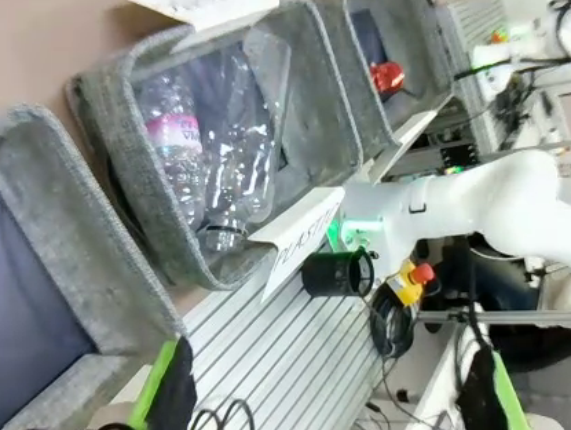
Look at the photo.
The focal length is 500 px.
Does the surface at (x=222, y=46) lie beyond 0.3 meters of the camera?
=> Yep.
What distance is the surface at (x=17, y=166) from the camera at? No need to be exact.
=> 35 centimeters.
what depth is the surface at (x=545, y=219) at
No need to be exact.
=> 69 centimeters.
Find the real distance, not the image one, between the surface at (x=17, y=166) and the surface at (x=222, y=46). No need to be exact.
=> 28 centimeters.
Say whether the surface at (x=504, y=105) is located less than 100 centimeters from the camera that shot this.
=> Nope.
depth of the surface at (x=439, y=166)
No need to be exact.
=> 207 centimeters.
